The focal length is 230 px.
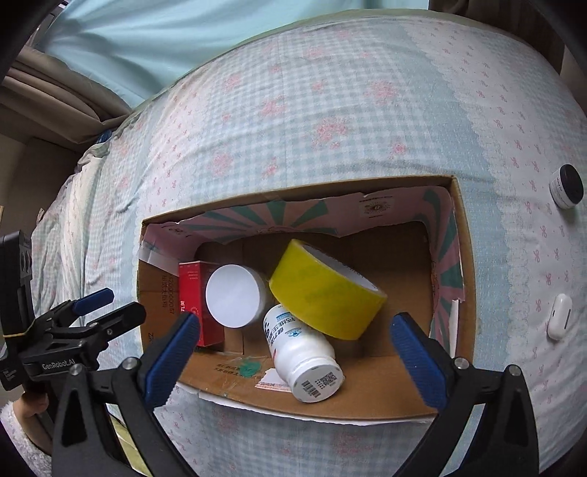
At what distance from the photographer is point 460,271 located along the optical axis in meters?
0.12

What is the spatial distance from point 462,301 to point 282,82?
0.39 meters

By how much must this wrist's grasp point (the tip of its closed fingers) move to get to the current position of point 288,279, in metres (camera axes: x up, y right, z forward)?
(0.015, -0.005, 0.040)

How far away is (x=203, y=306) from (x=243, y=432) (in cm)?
19.9

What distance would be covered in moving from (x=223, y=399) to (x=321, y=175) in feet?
0.84

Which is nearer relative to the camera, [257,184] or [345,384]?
[345,384]

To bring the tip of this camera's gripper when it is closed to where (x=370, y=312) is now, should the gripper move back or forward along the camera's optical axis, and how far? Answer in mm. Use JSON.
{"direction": "forward", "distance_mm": 33}

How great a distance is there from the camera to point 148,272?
0.748 feet

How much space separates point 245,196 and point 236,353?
0.20 metres

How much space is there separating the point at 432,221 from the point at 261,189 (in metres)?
0.20

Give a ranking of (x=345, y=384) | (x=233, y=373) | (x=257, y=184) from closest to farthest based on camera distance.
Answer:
(x=345, y=384)
(x=233, y=373)
(x=257, y=184)

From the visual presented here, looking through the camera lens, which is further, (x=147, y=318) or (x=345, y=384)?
(x=147, y=318)

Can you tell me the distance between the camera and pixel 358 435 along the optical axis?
19.4 cm

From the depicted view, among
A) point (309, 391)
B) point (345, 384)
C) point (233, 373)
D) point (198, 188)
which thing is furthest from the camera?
point (198, 188)

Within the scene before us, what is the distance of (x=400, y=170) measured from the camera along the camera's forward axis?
0.725 ft

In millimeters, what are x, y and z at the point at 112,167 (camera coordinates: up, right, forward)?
(271, -582, 508)

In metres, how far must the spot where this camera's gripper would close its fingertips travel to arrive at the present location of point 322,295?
0.03

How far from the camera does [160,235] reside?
0.794 feet

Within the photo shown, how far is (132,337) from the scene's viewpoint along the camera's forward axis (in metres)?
0.35

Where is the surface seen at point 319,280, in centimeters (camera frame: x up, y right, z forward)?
(-2.0, 1.8, 15.4)

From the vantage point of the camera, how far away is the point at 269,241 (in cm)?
26.2

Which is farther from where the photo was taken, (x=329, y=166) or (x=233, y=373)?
(x=329, y=166)

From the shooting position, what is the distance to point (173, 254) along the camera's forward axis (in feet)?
0.86

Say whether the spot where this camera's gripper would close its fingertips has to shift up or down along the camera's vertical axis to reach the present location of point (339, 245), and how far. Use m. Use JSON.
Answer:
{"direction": "up", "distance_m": 0.043}

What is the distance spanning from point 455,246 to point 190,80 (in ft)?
2.08

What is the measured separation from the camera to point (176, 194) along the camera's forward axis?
1.132ft

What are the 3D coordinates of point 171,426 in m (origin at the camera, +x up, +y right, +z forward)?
(-0.341, -0.239, 0.290)
